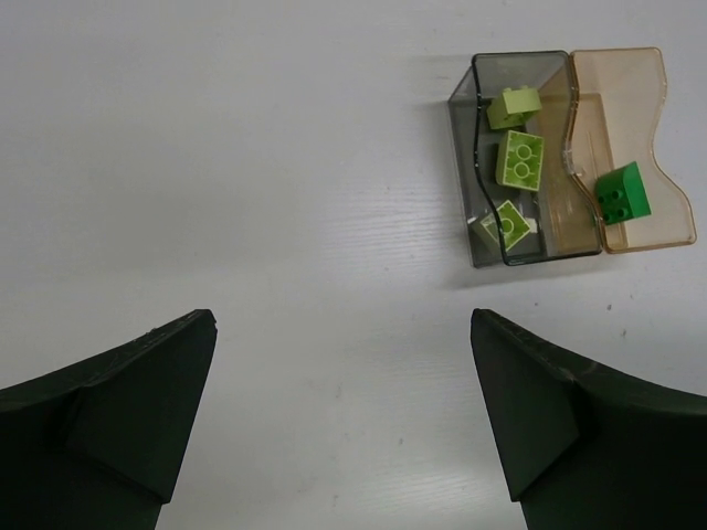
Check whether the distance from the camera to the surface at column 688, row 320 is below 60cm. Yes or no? yes
